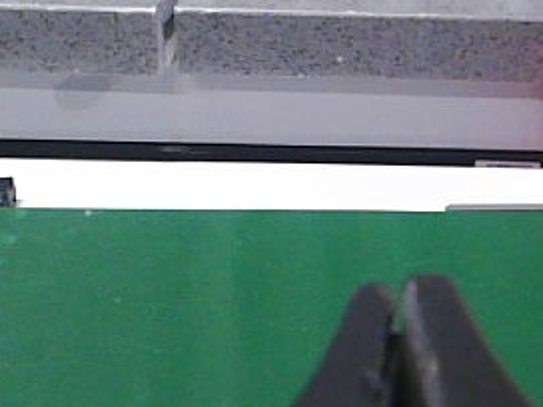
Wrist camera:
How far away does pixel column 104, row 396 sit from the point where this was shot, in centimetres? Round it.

Roughly 30 centimetres.

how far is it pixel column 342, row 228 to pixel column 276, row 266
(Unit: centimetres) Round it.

approx 3 centimetres

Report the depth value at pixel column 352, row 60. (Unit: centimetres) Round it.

53 centimetres.

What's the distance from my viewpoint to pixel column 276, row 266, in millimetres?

About 358 millimetres from the camera.

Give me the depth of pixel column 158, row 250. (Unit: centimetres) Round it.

Depth: 37 centimetres.

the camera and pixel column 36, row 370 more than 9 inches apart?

Yes.

